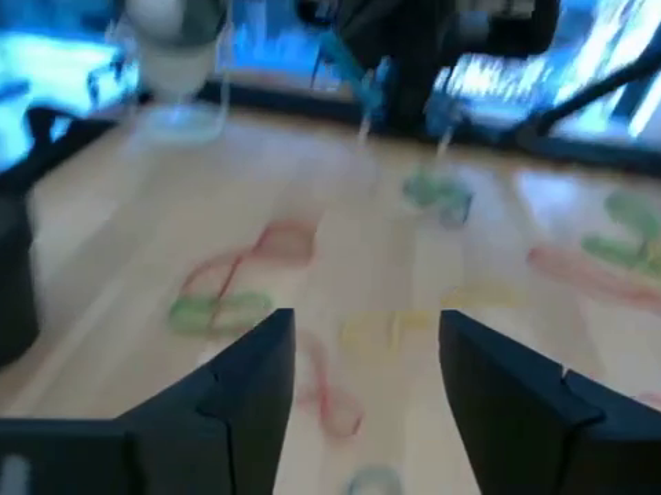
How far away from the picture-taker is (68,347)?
0.287 metres

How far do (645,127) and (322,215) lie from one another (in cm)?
47.0

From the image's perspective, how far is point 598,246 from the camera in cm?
45.6

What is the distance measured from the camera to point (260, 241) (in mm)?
403

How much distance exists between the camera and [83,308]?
1.032ft

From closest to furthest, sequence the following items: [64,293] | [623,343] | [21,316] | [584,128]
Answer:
1. [21,316]
2. [64,293]
3. [623,343]
4. [584,128]

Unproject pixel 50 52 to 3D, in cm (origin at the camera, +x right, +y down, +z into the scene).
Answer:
(-191.0, -132.7, 294.1)

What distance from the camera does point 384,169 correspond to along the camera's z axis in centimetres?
53.5

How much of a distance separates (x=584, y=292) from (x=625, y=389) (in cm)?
10.2

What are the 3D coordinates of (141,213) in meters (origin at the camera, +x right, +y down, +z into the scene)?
(-0.179, -0.032, 0.413)

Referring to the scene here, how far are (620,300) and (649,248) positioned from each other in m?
0.111

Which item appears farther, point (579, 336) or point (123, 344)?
point (579, 336)

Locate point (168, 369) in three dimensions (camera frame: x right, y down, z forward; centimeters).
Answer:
(-10.6, 7.9, 28.4)

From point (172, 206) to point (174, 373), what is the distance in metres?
0.196

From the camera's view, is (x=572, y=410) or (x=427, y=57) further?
(x=427, y=57)

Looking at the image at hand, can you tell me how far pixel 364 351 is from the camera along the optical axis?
31.7 centimetres

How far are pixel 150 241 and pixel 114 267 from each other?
0.138ft

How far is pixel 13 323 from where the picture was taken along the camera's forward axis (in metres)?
0.259

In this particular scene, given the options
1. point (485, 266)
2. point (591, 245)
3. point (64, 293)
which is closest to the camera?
point (64, 293)

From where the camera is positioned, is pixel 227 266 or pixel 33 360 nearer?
pixel 33 360

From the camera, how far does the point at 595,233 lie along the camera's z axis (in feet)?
1.565

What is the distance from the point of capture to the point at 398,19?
28.3 cm

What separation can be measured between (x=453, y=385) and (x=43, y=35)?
372.9 centimetres
